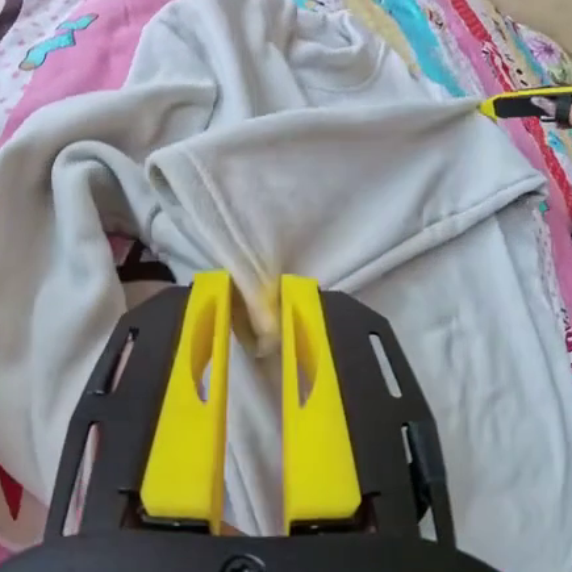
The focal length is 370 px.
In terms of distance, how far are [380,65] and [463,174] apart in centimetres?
16.2

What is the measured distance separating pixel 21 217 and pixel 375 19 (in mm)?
683

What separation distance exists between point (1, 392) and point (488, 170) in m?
0.502

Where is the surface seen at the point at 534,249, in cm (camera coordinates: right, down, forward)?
(36.4, -5.4, 47.3)

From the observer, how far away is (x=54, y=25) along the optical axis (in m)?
0.287

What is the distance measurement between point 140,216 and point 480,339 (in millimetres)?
326

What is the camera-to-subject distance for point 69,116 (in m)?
0.204

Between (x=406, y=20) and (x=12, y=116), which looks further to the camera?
(x=406, y=20)

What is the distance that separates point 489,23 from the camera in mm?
978

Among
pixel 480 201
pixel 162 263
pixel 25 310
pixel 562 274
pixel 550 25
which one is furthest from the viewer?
pixel 550 25

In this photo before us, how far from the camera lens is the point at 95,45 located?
0.291 meters

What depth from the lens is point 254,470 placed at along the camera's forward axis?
19.0 cm

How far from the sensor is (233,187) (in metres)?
0.225

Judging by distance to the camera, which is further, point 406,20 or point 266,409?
point 406,20

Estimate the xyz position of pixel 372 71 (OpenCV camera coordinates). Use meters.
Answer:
(0.103, -0.246, 0.381)

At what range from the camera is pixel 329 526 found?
0.061 m

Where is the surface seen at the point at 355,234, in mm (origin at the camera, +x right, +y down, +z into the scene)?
(56, -41, 293)

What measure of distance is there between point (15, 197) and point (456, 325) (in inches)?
14.69

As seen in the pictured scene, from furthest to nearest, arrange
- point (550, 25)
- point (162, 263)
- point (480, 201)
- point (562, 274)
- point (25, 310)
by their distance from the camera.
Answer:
point (550, 25) > point (562, 274) > point (480, 201) > point (162, 263) > point (25, 310)

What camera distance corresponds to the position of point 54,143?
200mm

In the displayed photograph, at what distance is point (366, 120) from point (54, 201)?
0.259 metres

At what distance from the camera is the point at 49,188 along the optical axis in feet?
0.676

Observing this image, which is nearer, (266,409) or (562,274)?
(266,409)
